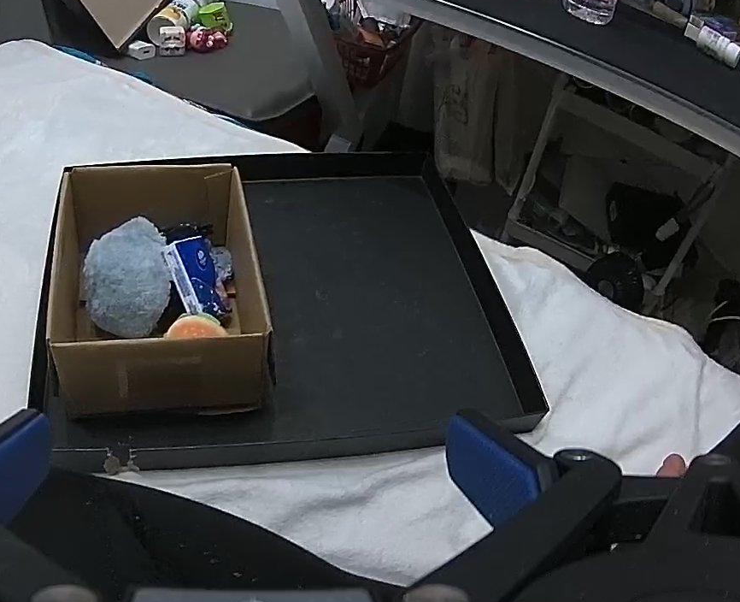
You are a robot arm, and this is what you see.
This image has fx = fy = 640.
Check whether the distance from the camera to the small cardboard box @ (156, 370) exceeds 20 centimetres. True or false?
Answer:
true
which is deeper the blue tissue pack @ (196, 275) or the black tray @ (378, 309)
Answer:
the black tray
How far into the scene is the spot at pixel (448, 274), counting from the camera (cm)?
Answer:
approx. 64.2 centimetres
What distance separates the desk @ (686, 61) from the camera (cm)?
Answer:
approx. 62.8 centimetres
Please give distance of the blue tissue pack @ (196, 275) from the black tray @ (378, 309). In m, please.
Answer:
approx. 0.178 metres
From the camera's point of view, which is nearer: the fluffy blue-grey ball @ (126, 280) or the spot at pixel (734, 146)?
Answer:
the fluffy blue-grey ball @ (126, 280)
